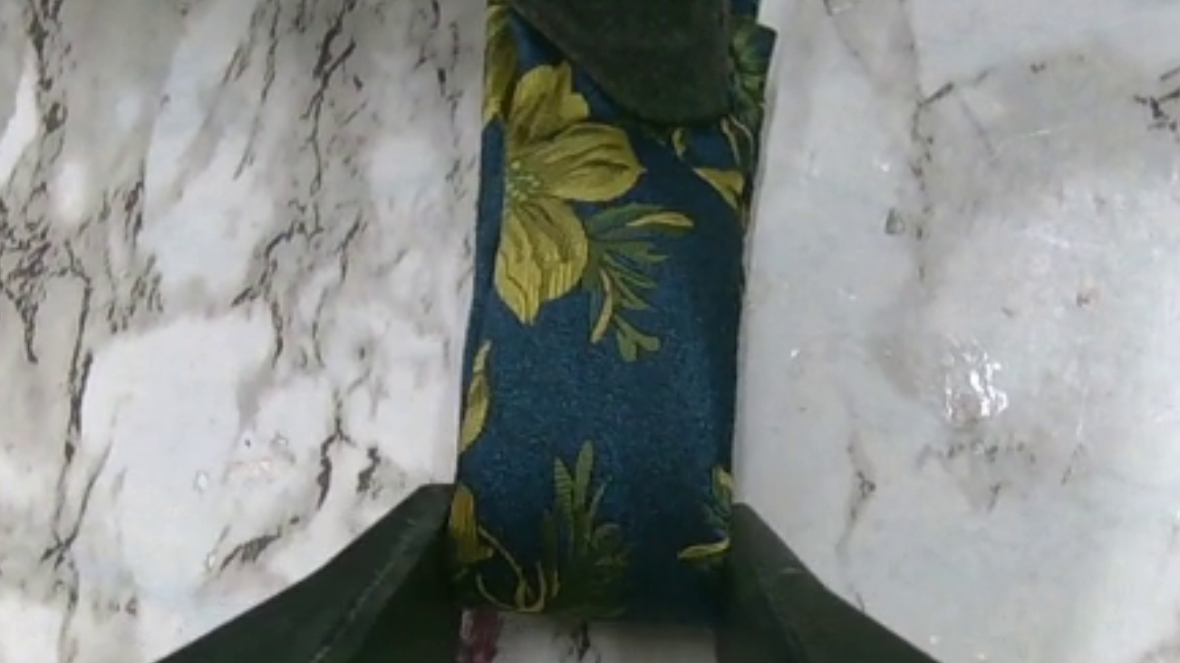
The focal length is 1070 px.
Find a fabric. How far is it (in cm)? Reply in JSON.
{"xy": [591, 501], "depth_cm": 13.5}
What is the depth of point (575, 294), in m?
0.139
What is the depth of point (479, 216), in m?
0.148
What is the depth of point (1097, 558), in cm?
15.0
